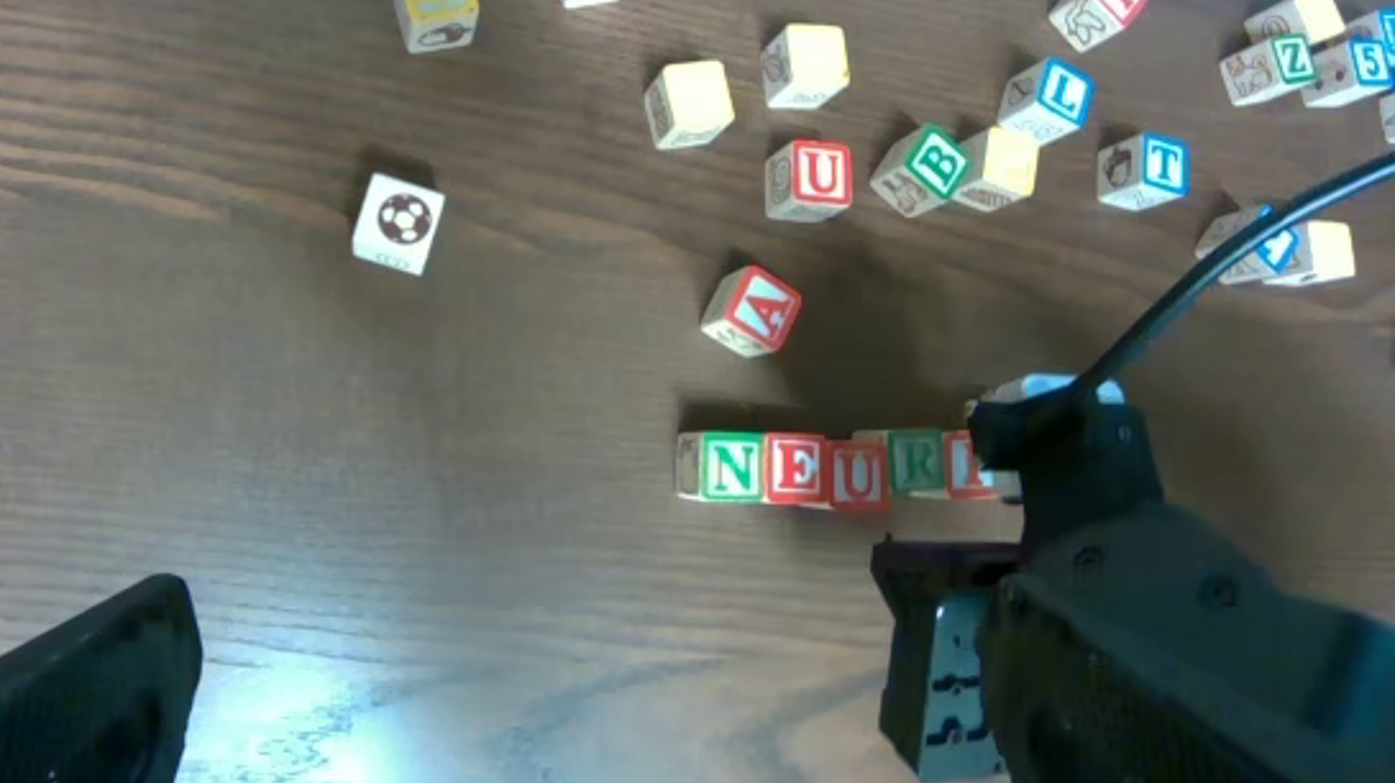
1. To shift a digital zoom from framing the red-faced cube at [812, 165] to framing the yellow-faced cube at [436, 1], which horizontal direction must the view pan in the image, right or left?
left
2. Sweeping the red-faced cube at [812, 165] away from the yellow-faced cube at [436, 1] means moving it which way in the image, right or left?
right
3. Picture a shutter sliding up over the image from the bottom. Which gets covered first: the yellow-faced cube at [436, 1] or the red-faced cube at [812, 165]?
the red-faced cube
